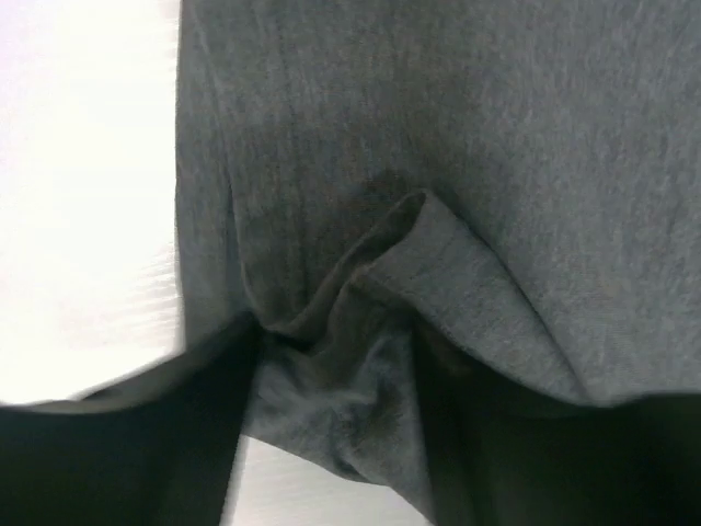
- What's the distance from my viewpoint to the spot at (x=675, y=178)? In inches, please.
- Looks like 5.0 in.
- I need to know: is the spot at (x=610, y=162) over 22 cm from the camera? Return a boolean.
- False
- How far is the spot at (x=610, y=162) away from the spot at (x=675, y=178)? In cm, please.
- Close to 2.1 cm.
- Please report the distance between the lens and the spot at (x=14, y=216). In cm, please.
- The depth is 13.2 cm.
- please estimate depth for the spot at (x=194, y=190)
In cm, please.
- Around 12.6 cm.
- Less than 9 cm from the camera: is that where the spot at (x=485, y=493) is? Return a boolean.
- True
